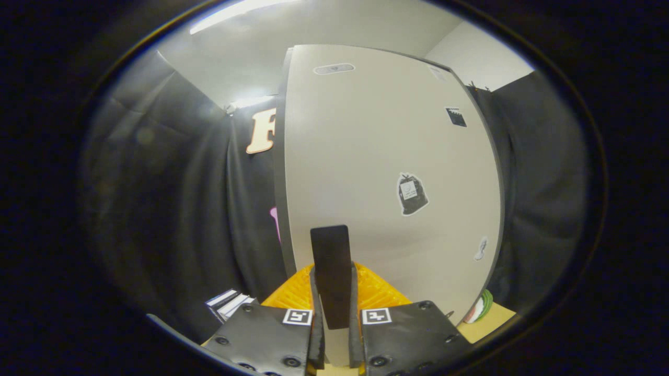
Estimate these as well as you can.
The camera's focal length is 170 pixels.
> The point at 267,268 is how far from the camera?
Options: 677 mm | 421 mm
677 mm
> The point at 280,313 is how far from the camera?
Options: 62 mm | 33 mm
62 mm
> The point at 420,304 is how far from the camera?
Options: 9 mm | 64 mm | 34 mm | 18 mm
64 mm
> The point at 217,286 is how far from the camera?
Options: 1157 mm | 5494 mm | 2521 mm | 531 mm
531 mm
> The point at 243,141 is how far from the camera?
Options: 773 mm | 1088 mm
773 mm
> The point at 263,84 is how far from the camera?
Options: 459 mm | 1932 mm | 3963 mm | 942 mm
942 mm
